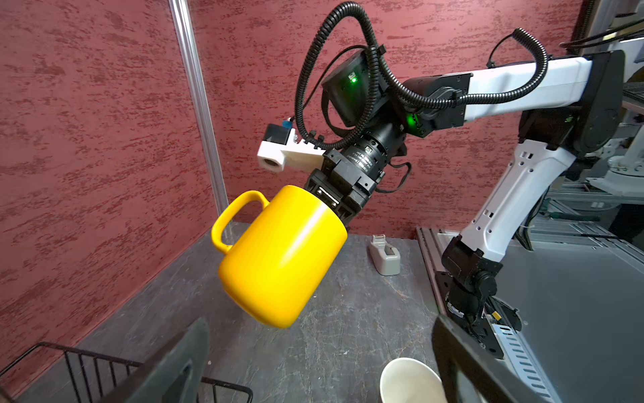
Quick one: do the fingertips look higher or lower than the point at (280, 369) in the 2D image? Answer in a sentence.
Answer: In the 2D image, the fingertips appear higher than the point at (280, 369).
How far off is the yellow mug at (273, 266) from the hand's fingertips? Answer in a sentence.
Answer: The gap between the jaw tips and the yellow mug at (273, 266) is about 8.2 cm.
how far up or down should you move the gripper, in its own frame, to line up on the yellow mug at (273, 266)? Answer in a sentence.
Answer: The gripper's vertical error to the yellow mug at (273, 266), expressed in its own frame, is 3.0 cm down.
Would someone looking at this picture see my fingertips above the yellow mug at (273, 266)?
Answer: No.
